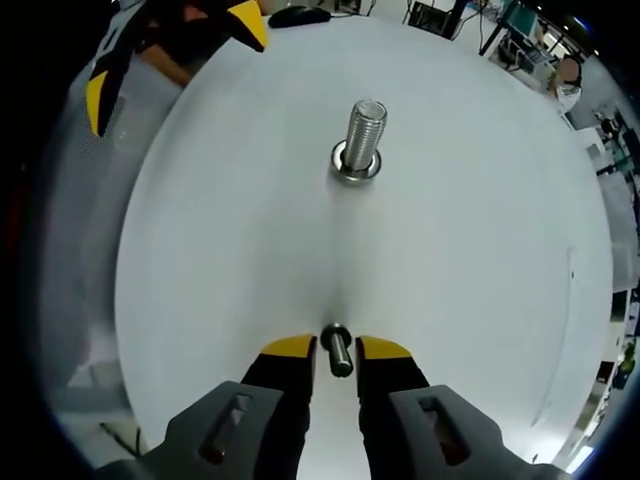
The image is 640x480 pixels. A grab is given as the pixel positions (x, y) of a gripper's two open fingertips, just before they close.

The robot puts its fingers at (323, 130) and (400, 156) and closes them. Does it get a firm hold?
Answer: Yes

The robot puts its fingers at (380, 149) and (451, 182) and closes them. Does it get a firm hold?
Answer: No

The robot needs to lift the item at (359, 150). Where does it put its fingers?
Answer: [[329, 136], [392, 154]]

